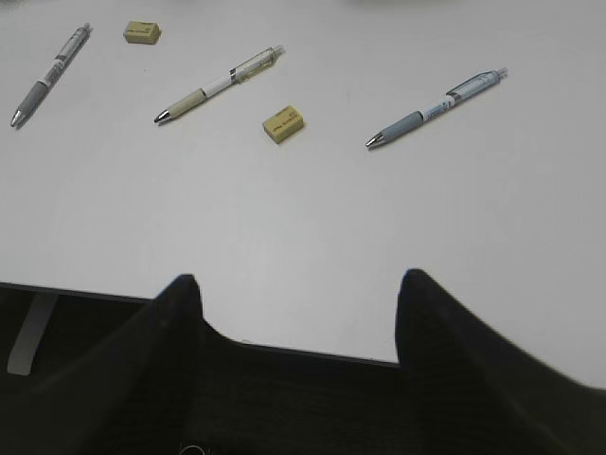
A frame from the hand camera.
The point at 36,304 lies at roughly 1118 millimeters from the camera.
The estimated depth of the point at 482,27 from the camera is 447 millimeters.
The z-distance from the camera to the point at 258,113 is 429 millimeters.
The distance between the lens and the point at 528,321 is 312 millimeters.
In the depth comparison of the point at 22,384 and the point at 58,263, the closer one is the point at 58,263.
From the point at 36,304 to the point at 258,113 it is 964 millimeters.
In this image, the depth of the point at 299,327 is roughly 329 millimeters.
